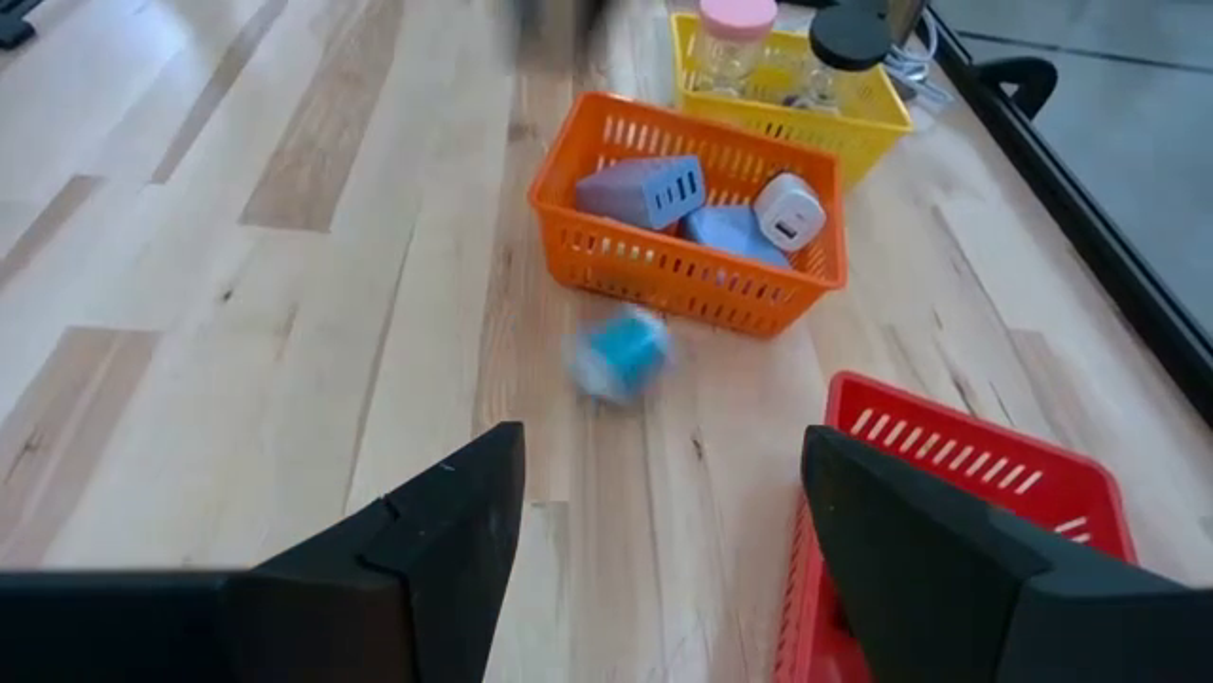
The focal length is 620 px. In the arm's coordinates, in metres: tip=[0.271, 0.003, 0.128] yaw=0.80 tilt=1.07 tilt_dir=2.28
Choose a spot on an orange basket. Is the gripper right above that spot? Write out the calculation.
Orange basket: pixel (692, 217)
Going straight down, the gripper lands at: (569, 660)
Offset right in the picture ≈ 0.055 m
Offset up in the picture ≈ 0.218 m
Picture right, in the arm's axes = (cos(yaw), sin(yaw)) = (cos(0.80), sin(0.80)) = (0.697, 0.717)
Picture up, in the arm's axes = (-sin(yaw), cos(yaw)) = (-0.717, 0.697)
Move = offset right * picture right + offset up * picture up = 0.055 * (0.697, 0.717) + 0.218 * (-0.717, 0.697) = (-0.118, 0.191) m
Target = tip + move = (0.271, 0.003) + (-0.118, 0.191) = (0.153, 0.194) m
Distance to move = sqrt((-0.118)^2 + 0.191^2) = 0.225 m
Lined up (within 0.02 m)? 0.225 >= 0.02, so no
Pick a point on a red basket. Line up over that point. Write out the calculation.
Red basket: pixel (1001, 475)
Going straight down, the gripper lands at: (569, 660)
Offset right in the picture ≈ 0.171 m
Offset up in the picture ≈ 0.067 m
Picture right, in the arm's axes = (cos(yaw), sin(yaw)) = (cos(0.80), sin(0.80)) = (0.697, 0.717)
Picture up, in the arm's axes = (-sin(yaw), cos(yaw)) = (-0.717, 0.697)
Move = offset right * picture right + offset up * picture up = 0.171 * (0.697, 0.717) + 0.067 * (-0.717, 0.697) = (0.071, 0.169) m
Target = tip + move = (0.271, 0.003) + (0.071, 0.169) = (0.342, 0.172) m
Distance to move = sqrt(0.071^2 + 0.169^2) = 0.183 m
Lined up before moving (within 0.02 m)? 0.183 >= 0.02, so no
